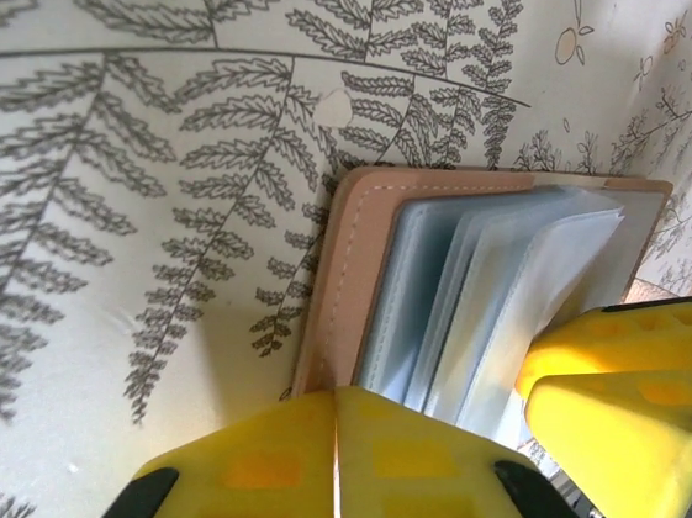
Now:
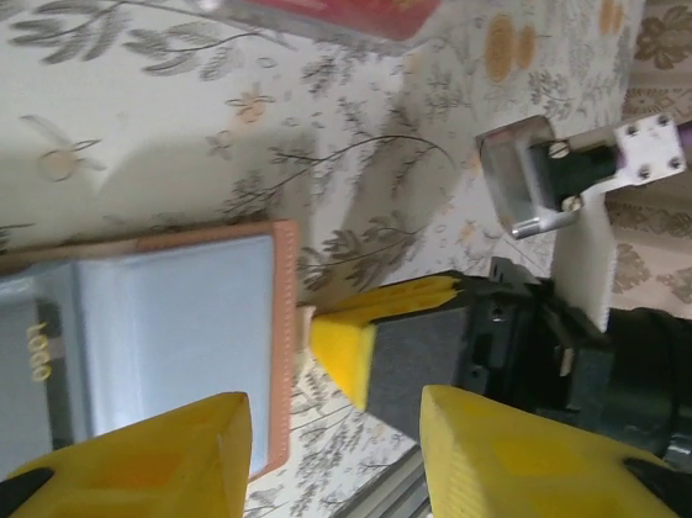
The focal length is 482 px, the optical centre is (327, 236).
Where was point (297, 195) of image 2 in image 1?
[652, 149]
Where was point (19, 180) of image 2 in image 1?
[543, 52]
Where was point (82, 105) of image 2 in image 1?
out of view
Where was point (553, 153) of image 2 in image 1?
out of view
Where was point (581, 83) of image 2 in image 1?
out of view
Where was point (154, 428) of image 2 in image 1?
on the gripper
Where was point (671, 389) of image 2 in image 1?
out of view
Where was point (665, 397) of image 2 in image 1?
out of view
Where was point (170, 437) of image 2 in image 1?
on the gripper
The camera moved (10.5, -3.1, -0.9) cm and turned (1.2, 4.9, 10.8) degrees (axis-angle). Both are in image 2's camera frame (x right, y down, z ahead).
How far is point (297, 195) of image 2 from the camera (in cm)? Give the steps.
In image 1: (652, 149)
Lens distortion: small
Without the rotation = (652, 149) rotated by (-1.2, -4.9, -10.8) degrees = (575, 111)
Shift in x = 575 − 297 = 278 px
Pixels from centre = 575 − 327 = 248 px
Depth = (focal length × move right − pixels from centre × move ahead) ÷ shift = (482 × 10.5 − 248 × (-0.9)) ÷ 278 = (5061 − (-223.2)) ÷ 278 = 5284.2 ÷ 278 = 19.0 cm
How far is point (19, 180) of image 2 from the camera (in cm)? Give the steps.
In image 1: (543, 52)
Lens distortion: small
Without the rotation = (543, 52) rotated by (-1.2, -4.9, -10.8) degrees = (459, 37)
Shift in x = 459 − 19 = 440 px
Pixels from centre = 459 − 327 = 132 px
Depth = (focal length × move right − pixels from centre × move ahead) ÷ shift = (482 × 10.5 − 132 × (-0.9)) ÷ 440 = (5061 − (-118.8)) ÷ 440 = 5179.8 ÷ 440 = 11.8 cm
